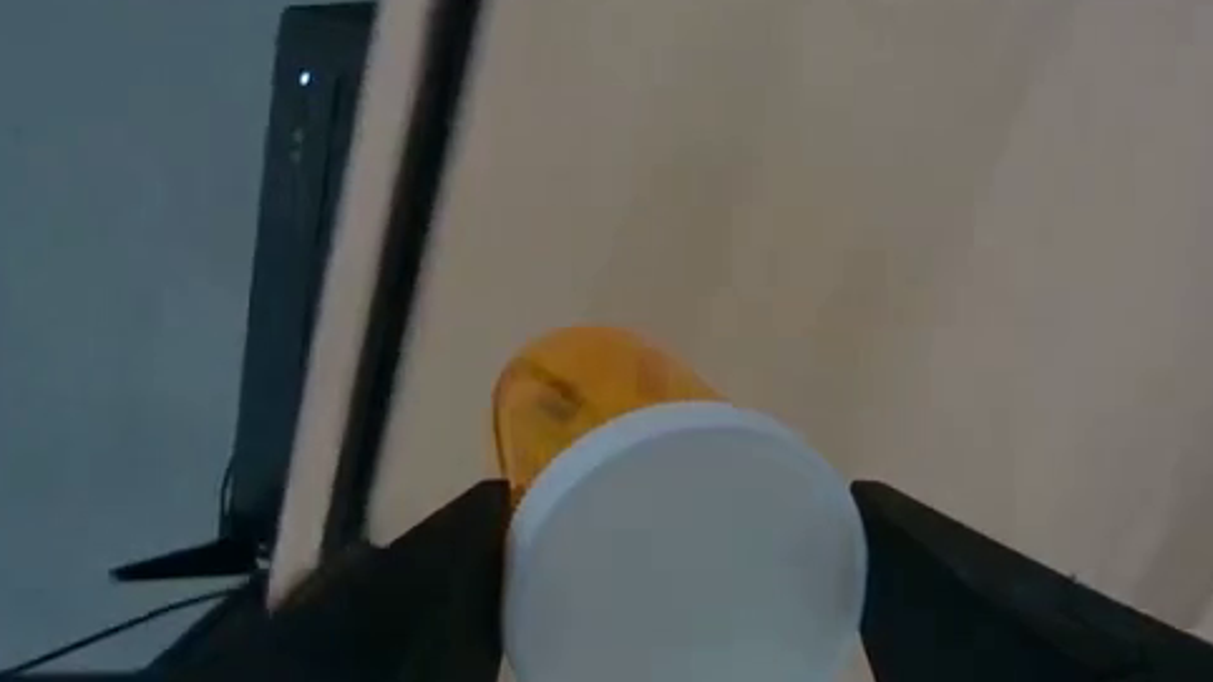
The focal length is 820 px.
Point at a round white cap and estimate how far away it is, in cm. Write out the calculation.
Location: (683, 572)
Edges: (507, 583), (864, 583)
Size in the image = 864 − 507 = 357 px
Real size ≈ 4.1 cm
Depth = focal length × real size / size in the image = 820 × 4.1 / 357 = 9.4 cm
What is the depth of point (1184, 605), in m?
0.247
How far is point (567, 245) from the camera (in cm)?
19.8
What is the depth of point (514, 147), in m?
0.193
